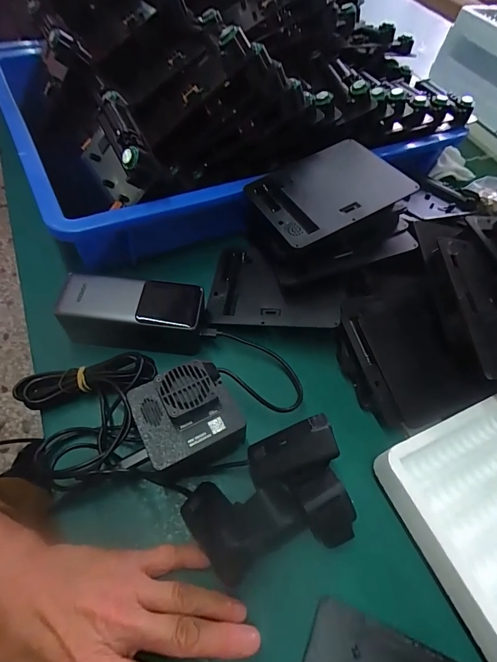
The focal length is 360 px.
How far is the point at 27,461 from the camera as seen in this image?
50.8 centimetres

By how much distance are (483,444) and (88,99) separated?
567 millimetres

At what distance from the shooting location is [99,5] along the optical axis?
0.537 meters

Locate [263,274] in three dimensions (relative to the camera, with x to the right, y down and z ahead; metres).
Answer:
(0.016, -0.061, 0.394)

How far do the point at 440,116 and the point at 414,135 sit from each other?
43 mm

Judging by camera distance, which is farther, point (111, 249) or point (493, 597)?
point (111, 249)

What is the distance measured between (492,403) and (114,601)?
337 mm

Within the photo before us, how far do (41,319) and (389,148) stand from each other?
1.508 feet

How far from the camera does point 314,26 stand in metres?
0.439

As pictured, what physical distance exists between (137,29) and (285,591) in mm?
612

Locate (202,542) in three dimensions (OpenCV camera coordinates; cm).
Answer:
(-3.4, 15.6, 26.8)

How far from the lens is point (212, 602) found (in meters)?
0.243

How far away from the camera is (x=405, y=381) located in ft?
1.211

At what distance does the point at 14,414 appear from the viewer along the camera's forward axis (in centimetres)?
107.3

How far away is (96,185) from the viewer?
45.6 centimetres

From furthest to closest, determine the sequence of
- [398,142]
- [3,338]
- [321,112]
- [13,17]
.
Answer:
[3,338]
[13,17]
[398,142]
[321,112]

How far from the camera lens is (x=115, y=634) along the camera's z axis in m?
0.216

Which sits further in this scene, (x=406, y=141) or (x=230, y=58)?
(x=406, y=141)

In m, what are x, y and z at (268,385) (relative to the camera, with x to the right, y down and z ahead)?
(0.020, 0.056, 0.370)

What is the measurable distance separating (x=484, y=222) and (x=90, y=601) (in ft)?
1.555

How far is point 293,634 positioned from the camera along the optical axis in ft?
0.833

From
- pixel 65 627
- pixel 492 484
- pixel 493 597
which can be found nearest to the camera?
pixel 65 627
